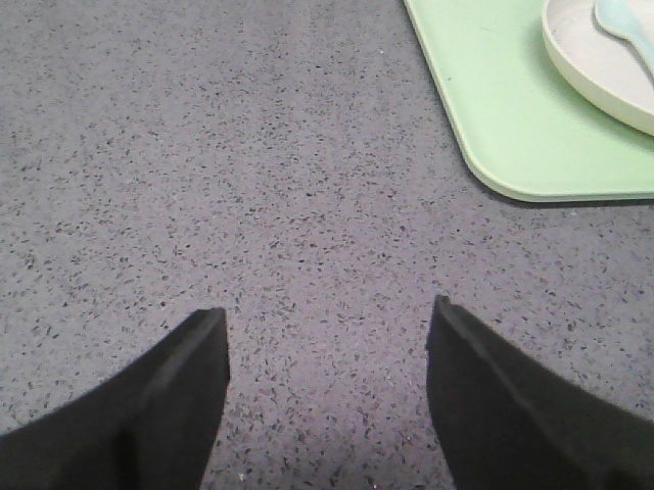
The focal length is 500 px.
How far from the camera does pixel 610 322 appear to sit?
0.23 m

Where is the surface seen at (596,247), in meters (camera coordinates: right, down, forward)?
(0.139, 0.013, 0.262)

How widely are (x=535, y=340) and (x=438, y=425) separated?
13.5 cm

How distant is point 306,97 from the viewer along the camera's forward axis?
12.70 inches

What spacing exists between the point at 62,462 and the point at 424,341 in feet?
0.58

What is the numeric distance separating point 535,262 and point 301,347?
126mm

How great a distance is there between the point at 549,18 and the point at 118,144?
308 mm

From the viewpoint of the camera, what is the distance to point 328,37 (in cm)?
37.0

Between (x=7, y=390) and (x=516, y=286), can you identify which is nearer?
(x=7, y=390)

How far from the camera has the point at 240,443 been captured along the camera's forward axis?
0.618 feet

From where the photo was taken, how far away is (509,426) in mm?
80

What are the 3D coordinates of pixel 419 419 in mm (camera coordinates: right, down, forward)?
(36, 78, 199)

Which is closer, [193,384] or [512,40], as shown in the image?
[193,384]

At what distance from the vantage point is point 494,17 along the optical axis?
0.40 m

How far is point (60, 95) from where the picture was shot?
0.31 meters

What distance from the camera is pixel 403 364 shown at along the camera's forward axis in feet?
0.70

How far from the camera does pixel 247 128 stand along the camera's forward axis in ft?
0.98

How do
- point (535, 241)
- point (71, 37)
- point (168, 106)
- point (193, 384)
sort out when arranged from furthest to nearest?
point (71, 37) → point (168, 106) → point (535, 241) → point (193, 384)

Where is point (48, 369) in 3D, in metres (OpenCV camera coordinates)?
(-0.111, 0.058, 0.201)

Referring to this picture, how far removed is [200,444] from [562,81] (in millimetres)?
344

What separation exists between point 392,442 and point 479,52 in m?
0.28

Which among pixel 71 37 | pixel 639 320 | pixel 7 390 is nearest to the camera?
pixel 7 390

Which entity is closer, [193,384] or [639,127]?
[193,384]
